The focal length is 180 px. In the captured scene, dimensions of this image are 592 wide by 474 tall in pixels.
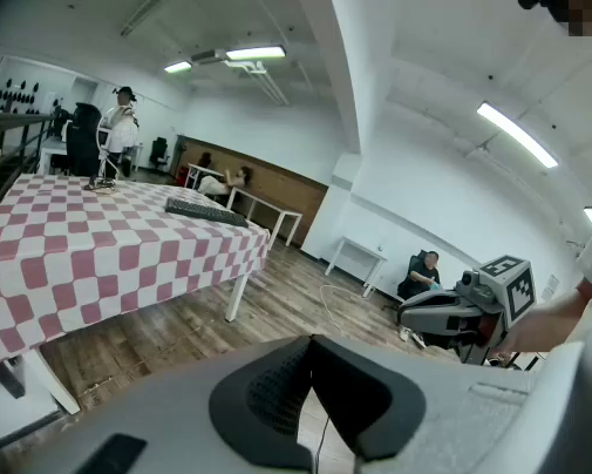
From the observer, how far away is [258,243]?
111.9 cm

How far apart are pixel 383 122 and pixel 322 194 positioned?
191.6 cm

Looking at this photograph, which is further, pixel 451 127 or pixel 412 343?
pixel 451 127

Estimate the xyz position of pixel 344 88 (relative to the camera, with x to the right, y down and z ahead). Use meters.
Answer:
(0.439, -1.468, 1.441)

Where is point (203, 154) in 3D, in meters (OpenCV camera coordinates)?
(-2.503, -2.226, 4.369)

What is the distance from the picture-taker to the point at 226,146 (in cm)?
438.1

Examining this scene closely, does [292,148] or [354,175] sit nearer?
[354,175]

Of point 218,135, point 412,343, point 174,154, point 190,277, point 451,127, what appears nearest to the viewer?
point 190,277

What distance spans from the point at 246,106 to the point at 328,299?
494.7 cm

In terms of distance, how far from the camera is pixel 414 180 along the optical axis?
288.3cm

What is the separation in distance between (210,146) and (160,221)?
5100 millimetres

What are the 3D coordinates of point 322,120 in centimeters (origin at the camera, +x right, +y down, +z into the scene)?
(53.1, -248.4, 340.4)

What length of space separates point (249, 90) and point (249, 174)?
238.9 centimetres

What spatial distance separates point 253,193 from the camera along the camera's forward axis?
11.646 ft

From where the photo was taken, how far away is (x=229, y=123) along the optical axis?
4.312 meters

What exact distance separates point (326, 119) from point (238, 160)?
2.337 meters

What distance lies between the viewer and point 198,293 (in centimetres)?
143.8

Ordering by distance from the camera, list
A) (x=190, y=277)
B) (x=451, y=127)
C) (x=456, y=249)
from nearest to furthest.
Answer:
(x=190, y=277) < (x=451, y=127) < (x=456, y=249)

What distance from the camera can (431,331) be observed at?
0.181 metres

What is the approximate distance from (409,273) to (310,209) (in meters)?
2.291

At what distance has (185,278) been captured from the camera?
70.7 centimetres

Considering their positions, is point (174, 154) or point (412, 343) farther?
point (174, 154)

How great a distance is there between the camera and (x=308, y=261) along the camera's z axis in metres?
3.427
